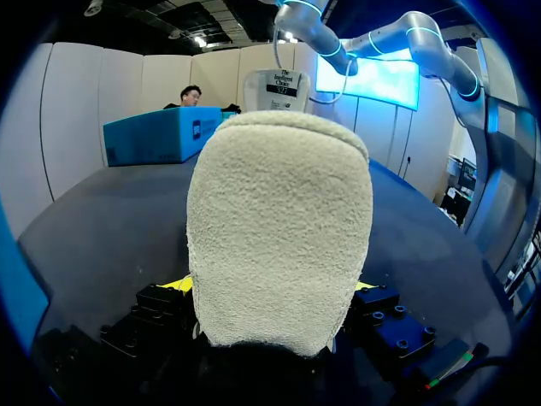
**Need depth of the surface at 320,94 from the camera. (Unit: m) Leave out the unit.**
1.80

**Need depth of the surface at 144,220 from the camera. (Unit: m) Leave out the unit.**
0.19

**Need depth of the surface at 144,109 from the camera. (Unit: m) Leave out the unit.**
1.72

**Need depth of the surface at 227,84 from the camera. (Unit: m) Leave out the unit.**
2.09

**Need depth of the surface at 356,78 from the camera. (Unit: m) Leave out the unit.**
1.27

